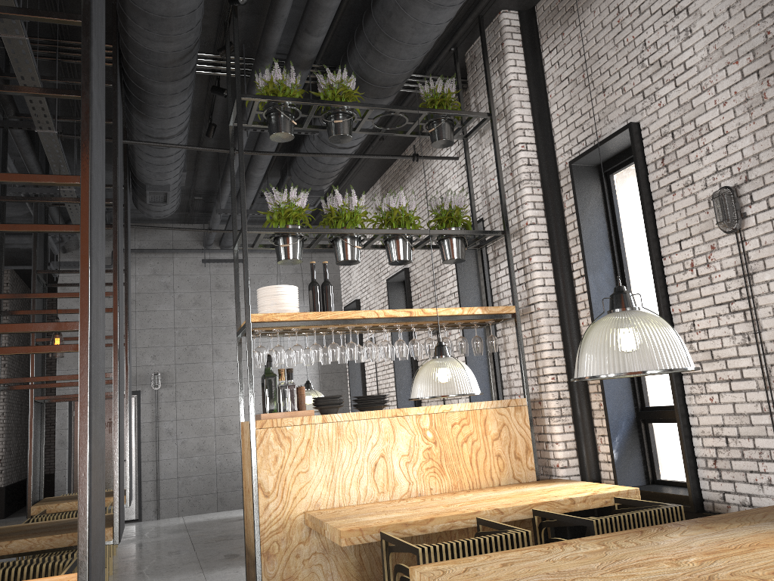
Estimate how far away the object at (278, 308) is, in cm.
542.8
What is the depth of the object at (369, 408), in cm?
548.5
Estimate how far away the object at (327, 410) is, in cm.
538.7
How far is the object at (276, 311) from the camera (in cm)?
542.2
